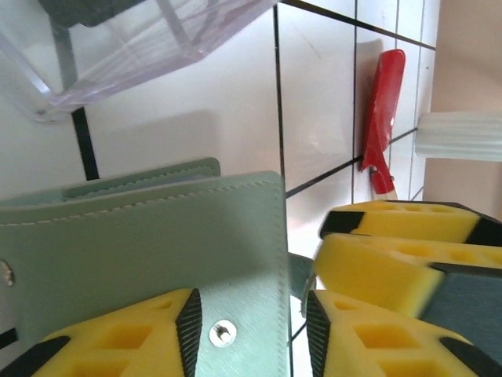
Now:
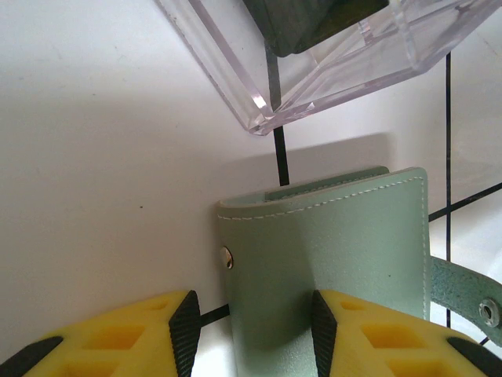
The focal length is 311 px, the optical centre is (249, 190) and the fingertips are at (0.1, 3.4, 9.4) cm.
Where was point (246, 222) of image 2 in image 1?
[29, 228]
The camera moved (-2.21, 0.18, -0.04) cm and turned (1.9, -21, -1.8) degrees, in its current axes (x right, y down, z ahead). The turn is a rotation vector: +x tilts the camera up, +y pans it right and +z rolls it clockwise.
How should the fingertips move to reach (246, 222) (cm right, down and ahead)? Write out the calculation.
Same point in image 1: (29, 228)
Lens distortion: small
Corrected for the turn = (29, 228) rotated by (-1.9, 21, 1.8) degrees = (168, 227)
Disparity in x = 168 − 246 = -78 px
Pixels from centre = 168 − 249 = -81 px
Depth = (focal length × move right − pixels from centre × move ahead) / disparity = (311 × (-2.21) − (-81) × (-0.04)) / (-78) = (-687.31 − 3.24) / (-78) = -690.55 / (-78) = 8.9 cm
Right of the camera = (x − centre x) × depth / focal length = (246 − 249) × 8.9 / 311 = -0.1 cm
Down from the camera = (y − centre y) × depth / focal length = (222 − 190) × 8.9 / 311 = 0.9 cm
Offset = (right, down, depth) − fingertips = (-0.1, 0.9, 8.9) − (0.1, 3.4, 9.4) = (-0.2, -2.5, -0.5) cm
Between the fingers? no
